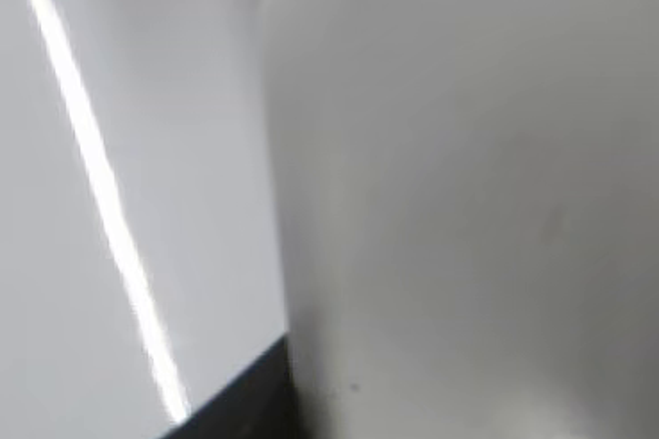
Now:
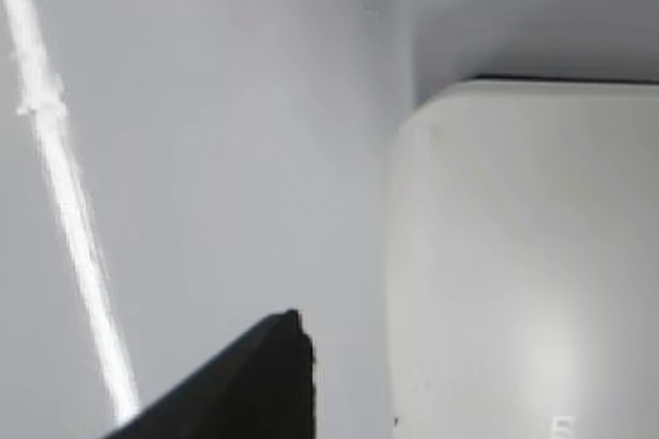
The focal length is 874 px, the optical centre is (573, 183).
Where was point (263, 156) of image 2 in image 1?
[178, 12]
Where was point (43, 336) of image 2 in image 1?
out of view
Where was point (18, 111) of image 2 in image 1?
out of view
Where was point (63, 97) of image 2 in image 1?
out of view
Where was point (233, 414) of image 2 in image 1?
on the gripper
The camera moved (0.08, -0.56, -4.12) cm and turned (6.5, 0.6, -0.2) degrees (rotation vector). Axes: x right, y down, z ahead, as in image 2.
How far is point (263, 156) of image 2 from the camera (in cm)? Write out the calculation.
Same point in image 1: (178, 12)
Lens distortion: small
With the camera's turn undone = (178, 12) rotated by (-6.5, -0.6, 0.2) degrees = (174, 111)
Disparity in x = 174 - 263 = -89 px
Pixels from centre = 174 - 573 = -399 px
Depth = (focal length * move right - pixels from centre * move ahead) / disparity = (874 * 0.08 - (-399) * (-4.12)) / (-89) = (69.92 - 1643.88) / (-89) = -1573.96 / (-89) = 17.7 cm
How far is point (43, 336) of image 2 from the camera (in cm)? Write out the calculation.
Same point in image 1: out of view, so can't triangulate
Depth ~ 19.7 cm
